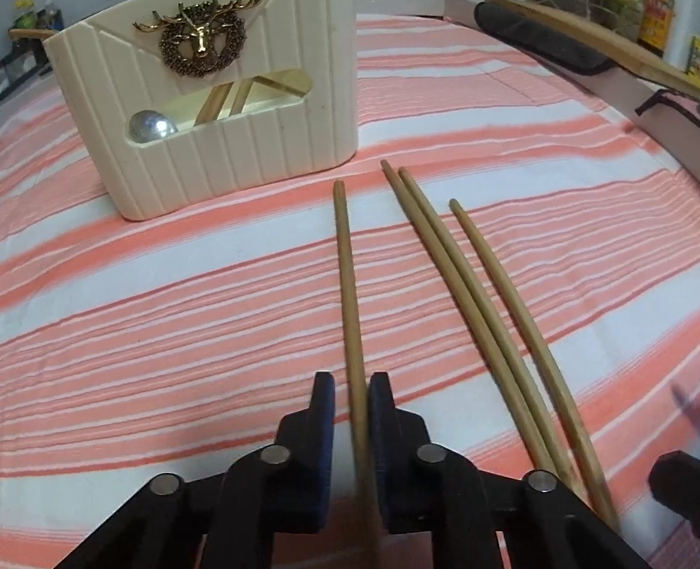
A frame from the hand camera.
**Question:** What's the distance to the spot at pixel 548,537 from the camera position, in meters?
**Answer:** The camera is 0.049 m from the spot at pixel 548,537.

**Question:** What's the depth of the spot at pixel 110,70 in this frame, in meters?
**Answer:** The camera is 0.115 m from the spot at pixel 110,70.

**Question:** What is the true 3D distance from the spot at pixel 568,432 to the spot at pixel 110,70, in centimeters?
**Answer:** I get 24.4 cm.

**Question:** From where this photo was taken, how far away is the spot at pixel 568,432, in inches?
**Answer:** The camera is 4.3 in from the spot at pixel 568,432.

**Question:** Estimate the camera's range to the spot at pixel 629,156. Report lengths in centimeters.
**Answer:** Around 21.9 cm.

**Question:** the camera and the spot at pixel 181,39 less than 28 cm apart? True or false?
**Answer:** true

